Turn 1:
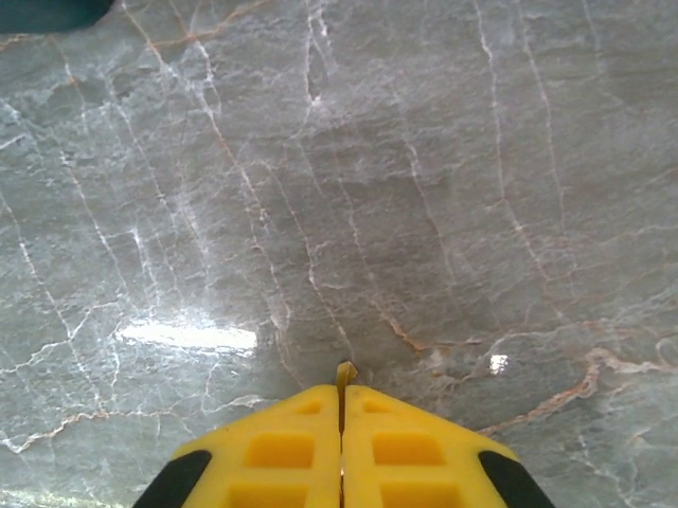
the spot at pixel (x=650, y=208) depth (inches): 3.2
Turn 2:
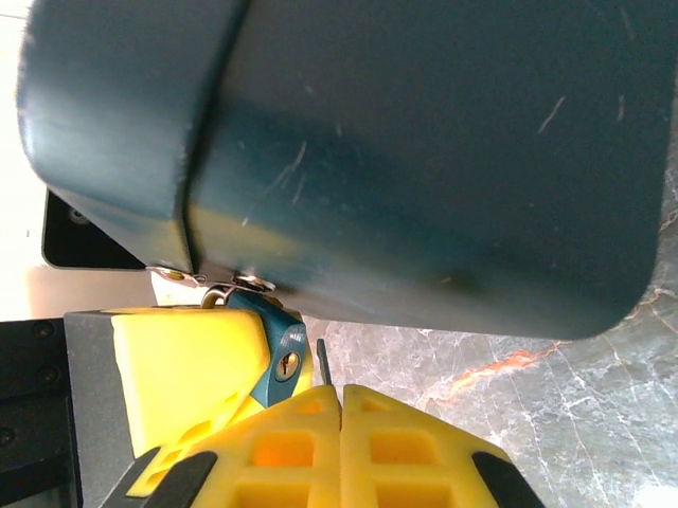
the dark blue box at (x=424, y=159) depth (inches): 1.7
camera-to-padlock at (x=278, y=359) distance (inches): 4.1
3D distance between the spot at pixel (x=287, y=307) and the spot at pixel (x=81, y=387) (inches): 2.6
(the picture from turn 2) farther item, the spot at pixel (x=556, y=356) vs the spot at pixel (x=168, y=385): spot at pixel (x=556, y=356)
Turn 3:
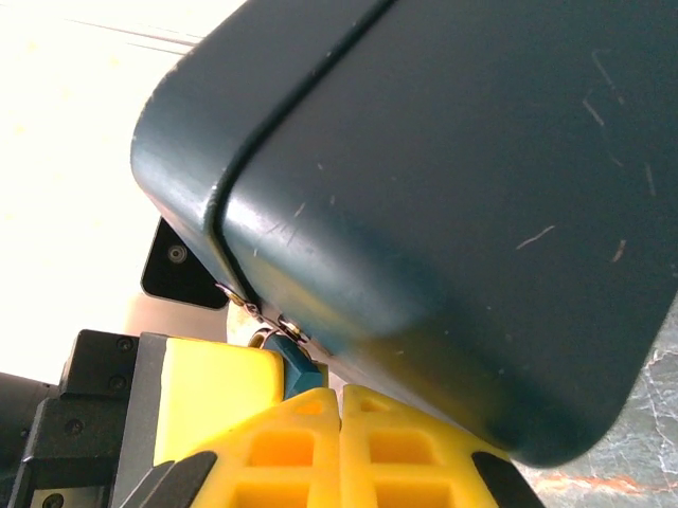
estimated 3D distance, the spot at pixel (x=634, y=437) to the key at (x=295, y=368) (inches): 5.1
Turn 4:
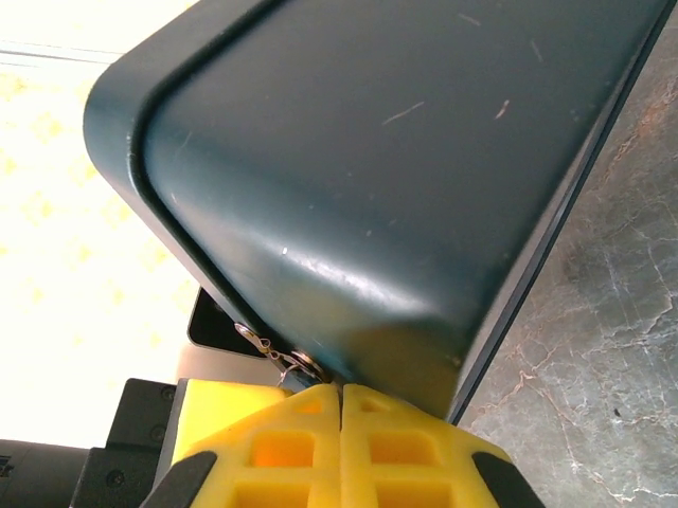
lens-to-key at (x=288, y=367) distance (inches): 4.5
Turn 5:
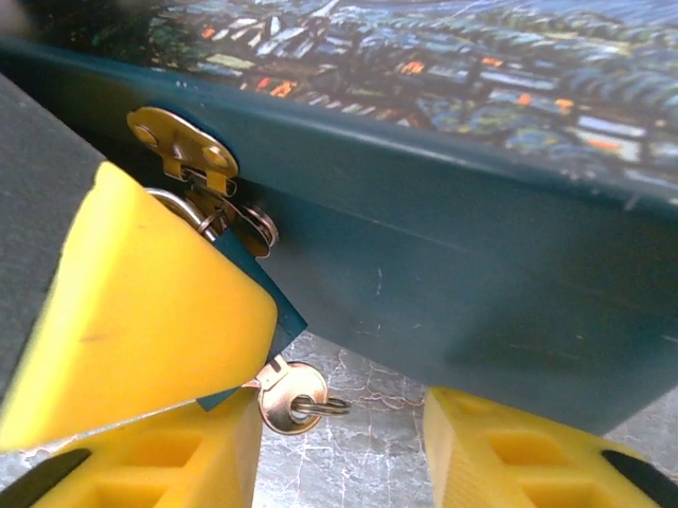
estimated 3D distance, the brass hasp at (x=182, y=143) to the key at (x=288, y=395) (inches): 2.1
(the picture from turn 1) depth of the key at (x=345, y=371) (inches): 3.6
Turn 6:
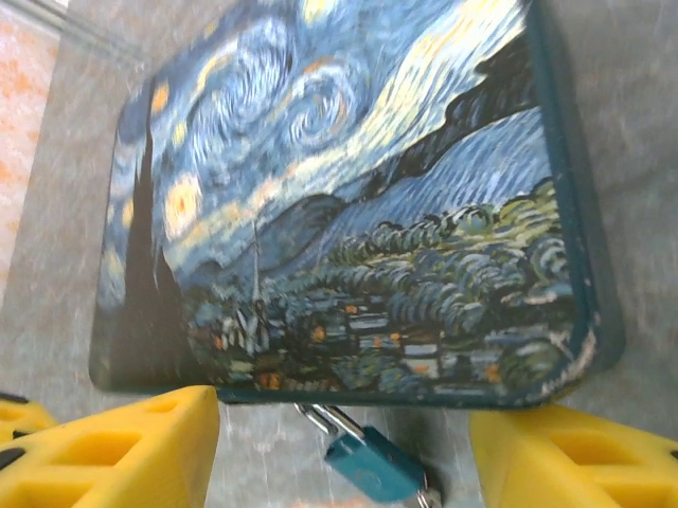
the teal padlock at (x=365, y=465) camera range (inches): 5.2
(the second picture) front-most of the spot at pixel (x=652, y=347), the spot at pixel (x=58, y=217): spot at pixel (x=652, y=347)
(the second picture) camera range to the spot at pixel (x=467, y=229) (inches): 1.8
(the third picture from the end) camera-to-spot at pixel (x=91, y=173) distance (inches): 27.8
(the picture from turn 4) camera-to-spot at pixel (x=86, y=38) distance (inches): 26.9
